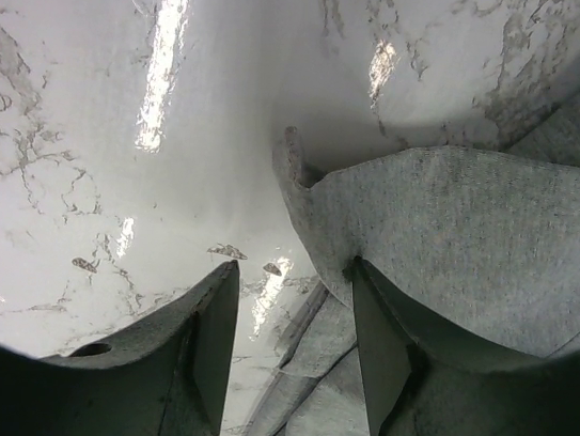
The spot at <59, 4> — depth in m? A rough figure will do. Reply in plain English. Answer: The depth is 0.12 meters.
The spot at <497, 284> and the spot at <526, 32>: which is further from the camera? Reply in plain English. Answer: That's the spot at <497, 284>.
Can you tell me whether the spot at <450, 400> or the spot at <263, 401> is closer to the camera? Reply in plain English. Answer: The spot at <450, 400> is in front.
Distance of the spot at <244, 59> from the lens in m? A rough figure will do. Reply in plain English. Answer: About 0.13 meters from the camera.
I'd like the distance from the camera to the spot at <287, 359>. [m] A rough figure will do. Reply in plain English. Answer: Approximately 0.21 meters.
